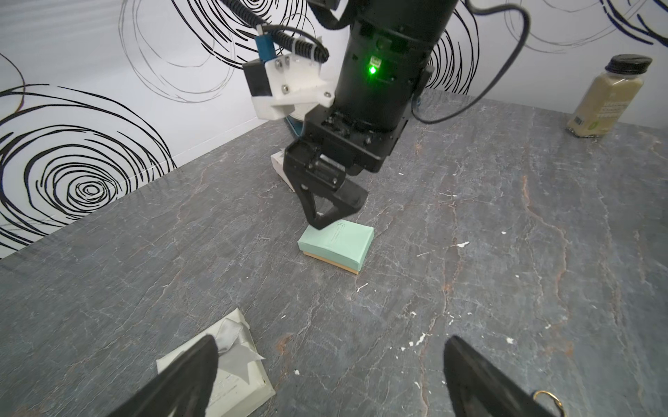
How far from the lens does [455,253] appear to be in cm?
28.1

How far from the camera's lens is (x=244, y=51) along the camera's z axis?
538 mm

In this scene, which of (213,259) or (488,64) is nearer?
(213,259)

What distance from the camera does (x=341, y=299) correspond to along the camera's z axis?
260 millimetres

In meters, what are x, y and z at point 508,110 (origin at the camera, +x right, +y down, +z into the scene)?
(0.374, -0.197, 0.494)

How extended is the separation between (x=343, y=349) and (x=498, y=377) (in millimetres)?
178

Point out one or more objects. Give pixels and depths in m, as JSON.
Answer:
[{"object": "grey ribbon", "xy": [231, 365], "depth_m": 0.189}]

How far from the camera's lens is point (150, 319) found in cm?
26.9

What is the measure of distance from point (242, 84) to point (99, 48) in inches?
9.73

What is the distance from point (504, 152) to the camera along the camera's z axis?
402mm

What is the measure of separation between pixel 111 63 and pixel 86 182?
0.676ft

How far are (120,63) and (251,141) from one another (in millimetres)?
243

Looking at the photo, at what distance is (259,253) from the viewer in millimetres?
316

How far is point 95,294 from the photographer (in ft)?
0.986

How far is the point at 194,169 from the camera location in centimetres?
48.3

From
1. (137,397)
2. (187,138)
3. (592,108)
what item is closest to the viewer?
(137,397)

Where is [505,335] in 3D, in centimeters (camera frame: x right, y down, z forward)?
(16.1, 11.0, 21.7)

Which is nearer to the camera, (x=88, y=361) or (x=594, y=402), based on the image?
(x=594, y=402)
